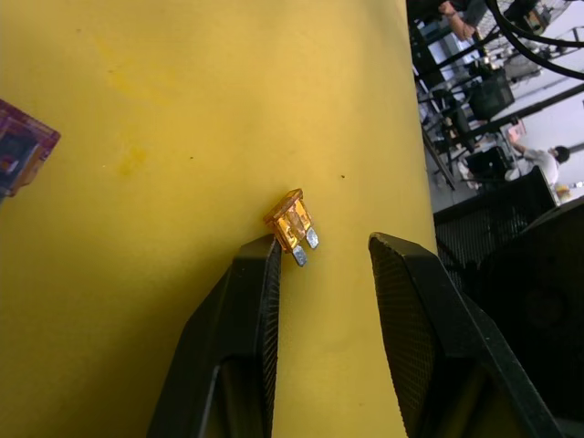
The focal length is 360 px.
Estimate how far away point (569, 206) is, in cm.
25.9
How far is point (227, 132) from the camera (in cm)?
9.9
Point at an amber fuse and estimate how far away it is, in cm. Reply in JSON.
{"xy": [292, 225], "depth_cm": 9.9}
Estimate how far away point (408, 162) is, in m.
0.20
